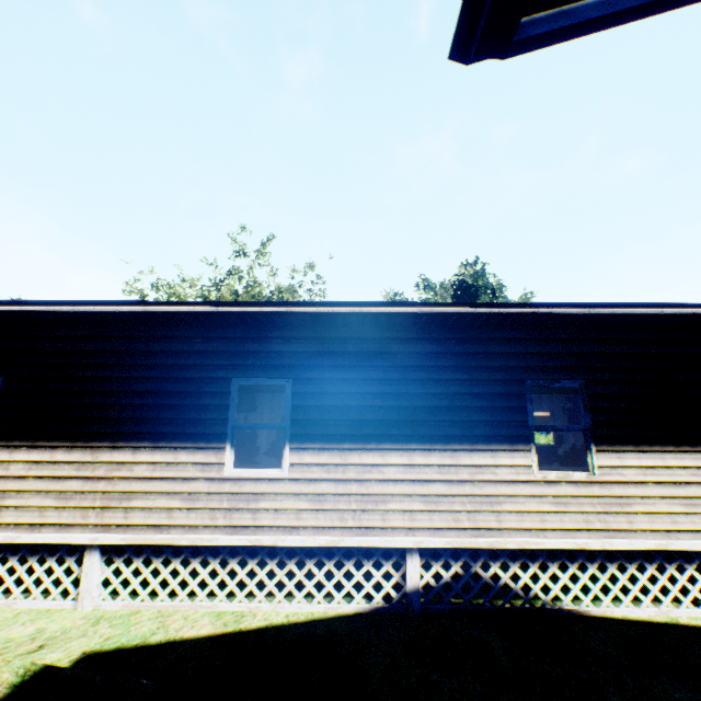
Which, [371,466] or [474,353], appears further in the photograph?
[474,353]

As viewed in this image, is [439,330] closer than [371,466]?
No

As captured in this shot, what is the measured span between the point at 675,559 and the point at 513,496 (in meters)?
2.64

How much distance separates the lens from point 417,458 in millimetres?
5742

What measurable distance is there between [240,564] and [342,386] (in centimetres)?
442

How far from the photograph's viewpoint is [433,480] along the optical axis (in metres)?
5.67

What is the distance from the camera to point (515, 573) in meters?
6.78

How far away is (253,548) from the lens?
557 cm

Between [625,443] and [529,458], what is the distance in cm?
162

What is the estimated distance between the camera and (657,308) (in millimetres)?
4949

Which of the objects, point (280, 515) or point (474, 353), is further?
point (474, 353)

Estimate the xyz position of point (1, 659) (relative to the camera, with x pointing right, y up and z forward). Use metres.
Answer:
(-3.02, -2.68, 3.04)

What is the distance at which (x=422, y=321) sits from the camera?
19.2 feet

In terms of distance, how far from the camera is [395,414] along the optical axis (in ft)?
19.3

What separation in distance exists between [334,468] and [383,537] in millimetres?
1288

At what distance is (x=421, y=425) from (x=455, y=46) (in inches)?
193

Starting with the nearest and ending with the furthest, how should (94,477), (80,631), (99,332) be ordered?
1. (80,631)
2. (94,477)
3. (99,332)

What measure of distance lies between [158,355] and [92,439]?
1712mm

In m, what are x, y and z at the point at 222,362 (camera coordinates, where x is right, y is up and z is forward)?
(-2.22, -0.20, 6.11)

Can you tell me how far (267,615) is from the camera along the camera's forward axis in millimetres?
5230

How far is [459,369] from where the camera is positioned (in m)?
6.04

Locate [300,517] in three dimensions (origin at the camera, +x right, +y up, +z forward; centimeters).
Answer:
(-79, -265, 557)

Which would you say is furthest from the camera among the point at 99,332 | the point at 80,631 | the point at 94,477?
the point at 99,332
